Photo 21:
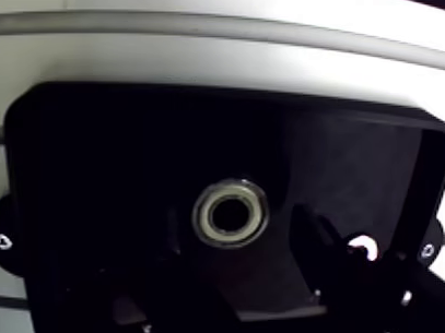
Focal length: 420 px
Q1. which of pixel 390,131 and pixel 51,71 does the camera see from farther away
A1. pixel 390,131

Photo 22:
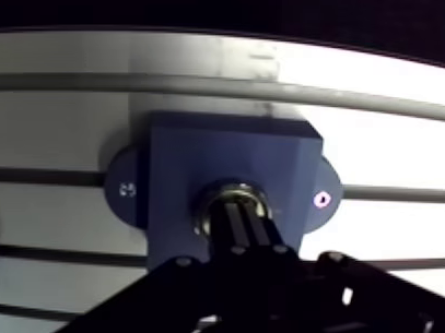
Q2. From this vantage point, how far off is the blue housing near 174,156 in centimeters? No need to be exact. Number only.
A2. 17

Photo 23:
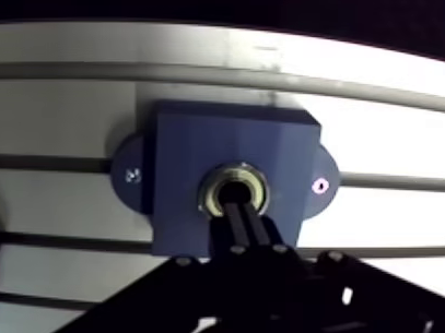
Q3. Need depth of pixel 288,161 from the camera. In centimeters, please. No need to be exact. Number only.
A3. 19

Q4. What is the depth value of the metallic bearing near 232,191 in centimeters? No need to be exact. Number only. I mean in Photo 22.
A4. 18

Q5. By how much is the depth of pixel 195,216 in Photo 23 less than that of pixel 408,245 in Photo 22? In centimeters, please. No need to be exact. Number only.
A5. 4

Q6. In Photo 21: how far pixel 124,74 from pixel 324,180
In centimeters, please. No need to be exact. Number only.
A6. 10

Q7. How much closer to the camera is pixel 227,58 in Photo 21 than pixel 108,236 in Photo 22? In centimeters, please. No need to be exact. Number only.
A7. 5

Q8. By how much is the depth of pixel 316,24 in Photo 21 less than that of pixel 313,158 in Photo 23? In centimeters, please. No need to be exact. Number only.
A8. 3

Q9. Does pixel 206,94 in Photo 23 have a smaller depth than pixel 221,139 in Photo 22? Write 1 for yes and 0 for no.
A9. 0

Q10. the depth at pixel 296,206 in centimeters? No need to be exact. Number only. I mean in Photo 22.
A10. 19

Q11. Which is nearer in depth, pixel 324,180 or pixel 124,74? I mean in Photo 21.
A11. pixel 124,74

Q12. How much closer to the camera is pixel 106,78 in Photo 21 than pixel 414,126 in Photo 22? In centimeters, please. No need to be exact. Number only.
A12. 4

